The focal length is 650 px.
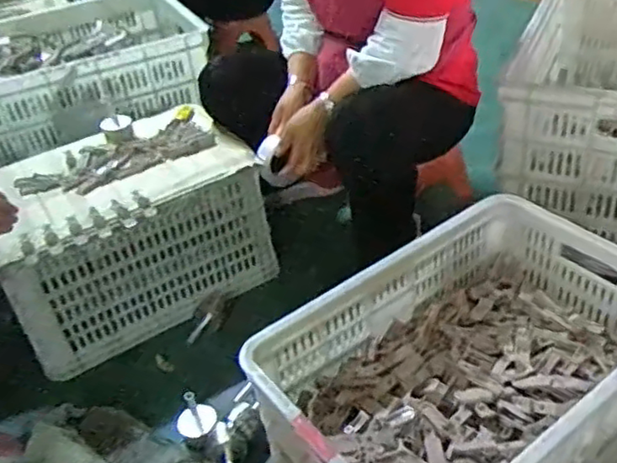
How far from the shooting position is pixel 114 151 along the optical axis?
142.9 cm

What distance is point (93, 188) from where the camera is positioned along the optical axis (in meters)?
1.327

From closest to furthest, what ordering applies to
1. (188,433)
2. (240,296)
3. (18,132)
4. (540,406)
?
(540,406) < (188,433) < (240,296) < (18,132)

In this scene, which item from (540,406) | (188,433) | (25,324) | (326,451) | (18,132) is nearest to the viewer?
(326,451)

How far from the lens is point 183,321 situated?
4.702 ft

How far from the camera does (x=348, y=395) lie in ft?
3.005

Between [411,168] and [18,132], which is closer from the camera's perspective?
[411,168]

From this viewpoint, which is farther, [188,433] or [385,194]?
[385,194]

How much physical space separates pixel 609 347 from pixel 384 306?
348 millimetres

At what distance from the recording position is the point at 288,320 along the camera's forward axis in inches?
35.72

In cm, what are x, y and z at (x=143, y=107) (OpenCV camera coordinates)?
(-42.7, -32.2, 170.2)

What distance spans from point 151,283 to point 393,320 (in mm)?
569

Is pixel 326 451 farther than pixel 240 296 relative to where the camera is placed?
No

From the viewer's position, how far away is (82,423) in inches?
46.41

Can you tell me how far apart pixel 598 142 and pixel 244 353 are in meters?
0.771

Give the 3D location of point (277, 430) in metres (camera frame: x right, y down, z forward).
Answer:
(-0.048, 0.310, 1.012)

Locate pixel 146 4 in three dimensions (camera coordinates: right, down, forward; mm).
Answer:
(-527, -738, 2131)

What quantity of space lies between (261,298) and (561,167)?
27.40 inches

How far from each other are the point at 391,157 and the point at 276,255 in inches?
13.43

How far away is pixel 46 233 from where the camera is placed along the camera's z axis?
1212 mm

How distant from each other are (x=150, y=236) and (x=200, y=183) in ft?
0.462

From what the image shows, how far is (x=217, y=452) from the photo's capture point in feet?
3.522

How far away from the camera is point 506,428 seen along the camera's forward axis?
0.897 m
